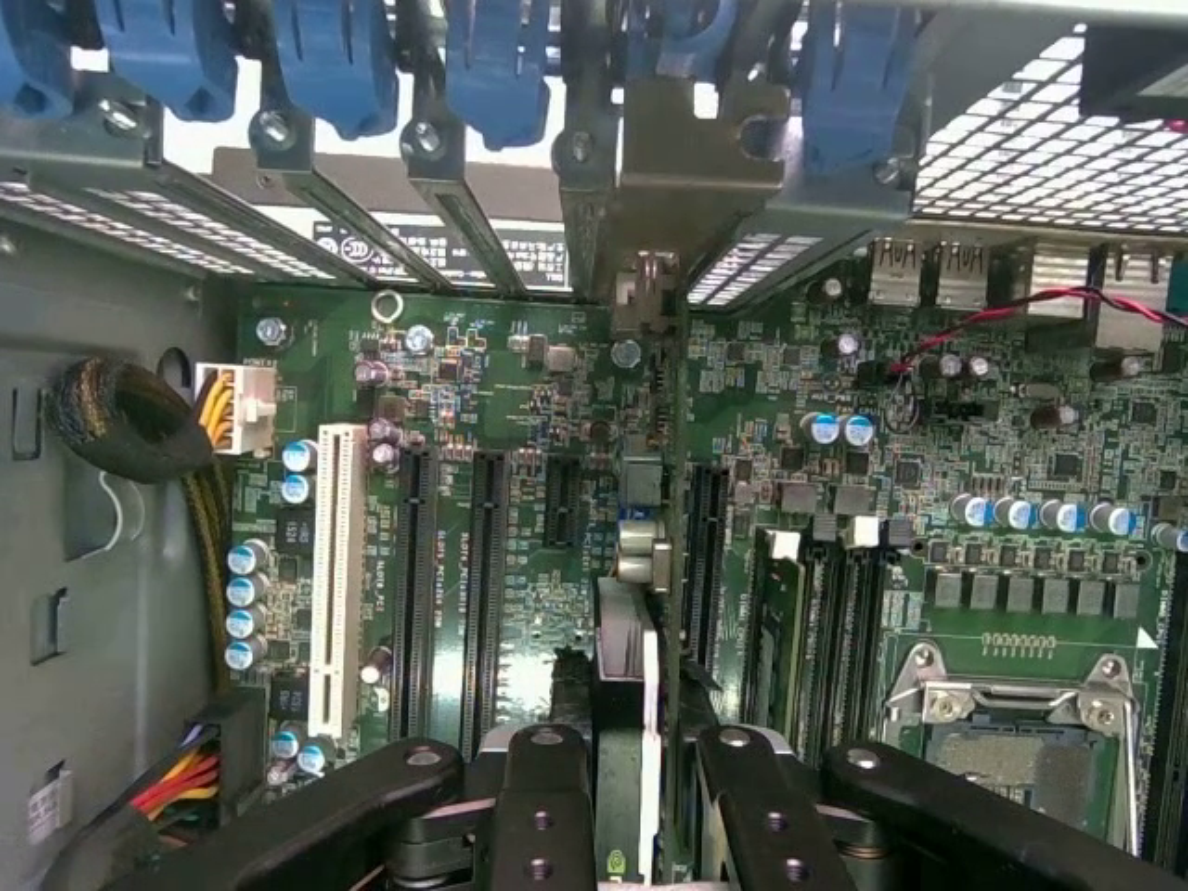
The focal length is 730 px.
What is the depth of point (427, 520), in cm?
20.8
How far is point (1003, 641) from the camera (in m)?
0.213
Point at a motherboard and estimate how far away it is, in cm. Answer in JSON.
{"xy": [520, 401], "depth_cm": 20.8}
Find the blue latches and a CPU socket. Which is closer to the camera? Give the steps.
Blue latches: at (492, 67), depth ≈ 8.4 cm
CPU socket: at (1010, 715), depth ≈ 21.4 cm
Compare the depths: 8.4 < 21.4
Closer: blue latches
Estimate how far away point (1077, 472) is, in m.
0.209
